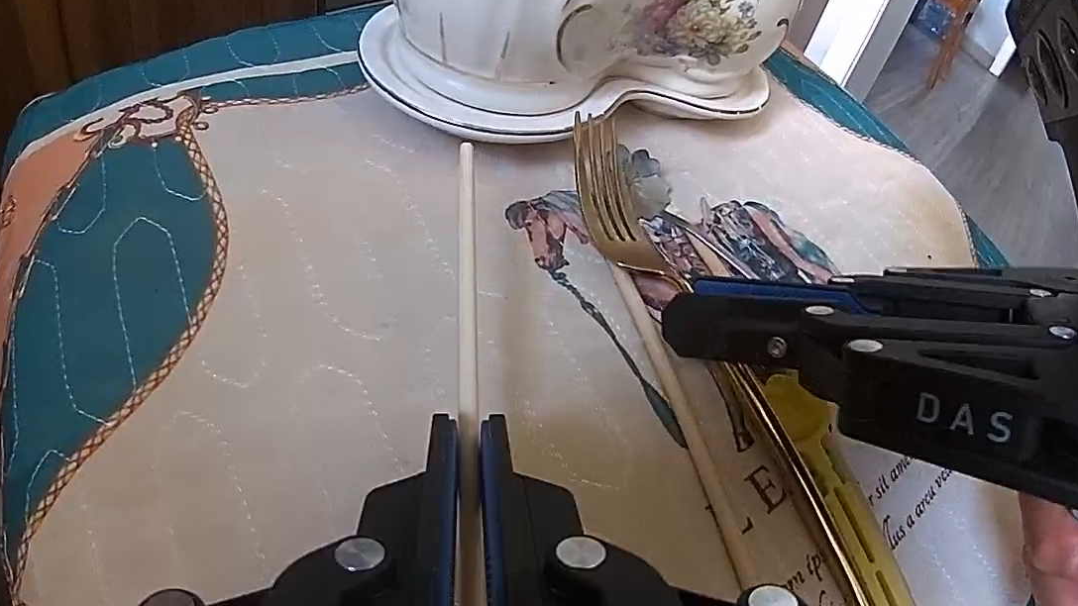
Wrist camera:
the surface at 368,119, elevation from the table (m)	0.000
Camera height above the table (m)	0.139
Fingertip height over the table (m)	0.015
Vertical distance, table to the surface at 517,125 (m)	0.021
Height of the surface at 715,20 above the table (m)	0.061
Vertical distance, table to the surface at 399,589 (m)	0.054
